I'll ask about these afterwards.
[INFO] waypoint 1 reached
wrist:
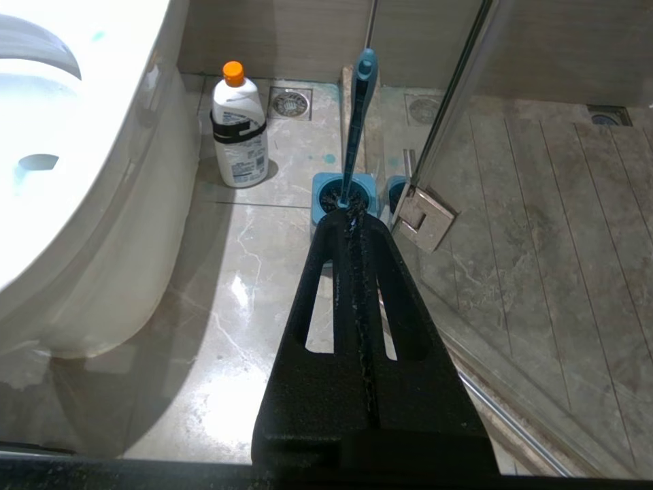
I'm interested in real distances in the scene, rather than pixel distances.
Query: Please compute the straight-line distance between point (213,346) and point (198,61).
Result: 603 mm.
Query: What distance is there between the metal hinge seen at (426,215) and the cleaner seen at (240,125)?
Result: 359 mm.
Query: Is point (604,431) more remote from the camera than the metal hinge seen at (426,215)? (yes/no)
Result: Yes.
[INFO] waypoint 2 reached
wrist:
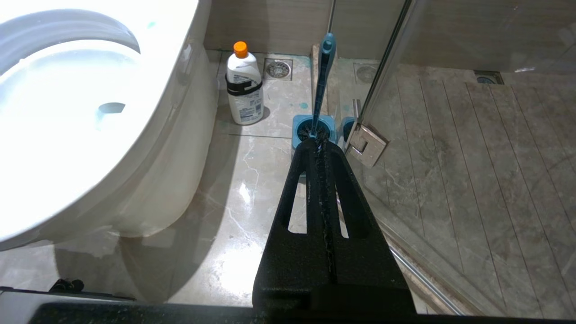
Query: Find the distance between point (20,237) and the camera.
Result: 328 mm.
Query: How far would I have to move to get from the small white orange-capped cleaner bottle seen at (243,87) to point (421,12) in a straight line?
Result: 486 mm.
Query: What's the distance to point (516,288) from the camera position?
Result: 616 mm.
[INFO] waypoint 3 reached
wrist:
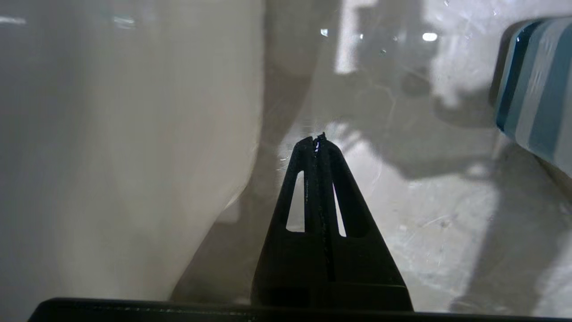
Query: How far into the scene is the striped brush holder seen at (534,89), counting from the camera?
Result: 228 mm.
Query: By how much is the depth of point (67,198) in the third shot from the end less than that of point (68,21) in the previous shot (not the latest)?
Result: 147 mm.
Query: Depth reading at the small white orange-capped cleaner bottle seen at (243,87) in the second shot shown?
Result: 716 mm.
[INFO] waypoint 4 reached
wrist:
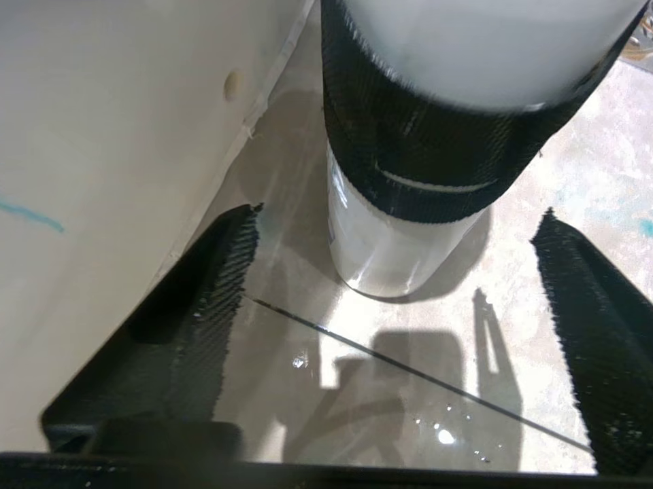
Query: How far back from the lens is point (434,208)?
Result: 113 mm.
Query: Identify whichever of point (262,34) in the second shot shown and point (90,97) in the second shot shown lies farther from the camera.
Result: Point (262,34) in the second shot shown.
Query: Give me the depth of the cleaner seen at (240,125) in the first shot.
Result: 698 mm.
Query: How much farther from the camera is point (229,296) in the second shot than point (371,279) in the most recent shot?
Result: 425 mm.
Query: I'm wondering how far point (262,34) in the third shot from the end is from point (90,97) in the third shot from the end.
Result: 523 mm.
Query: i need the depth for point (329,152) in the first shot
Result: 892 mm.
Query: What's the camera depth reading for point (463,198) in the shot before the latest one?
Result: 322 mm.
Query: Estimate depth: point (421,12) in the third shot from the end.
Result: 302 mm.
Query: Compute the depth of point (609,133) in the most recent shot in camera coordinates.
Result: 274 mm.
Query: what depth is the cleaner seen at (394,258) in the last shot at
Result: 172 mm.
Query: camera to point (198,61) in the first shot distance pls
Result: 921 mm.
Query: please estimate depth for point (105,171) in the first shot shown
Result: 391 mm.
